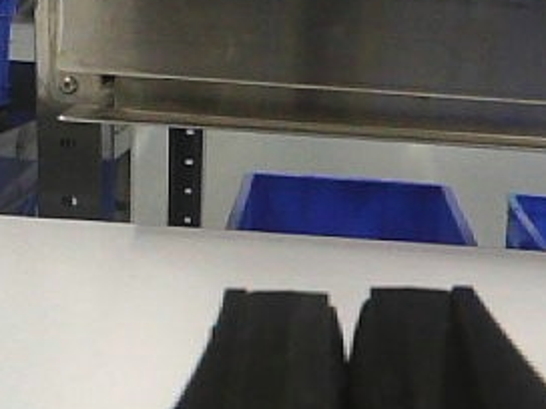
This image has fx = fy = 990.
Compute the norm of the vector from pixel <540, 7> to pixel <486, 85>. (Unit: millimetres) about 59mm
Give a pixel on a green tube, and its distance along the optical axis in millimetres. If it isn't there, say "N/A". N/A
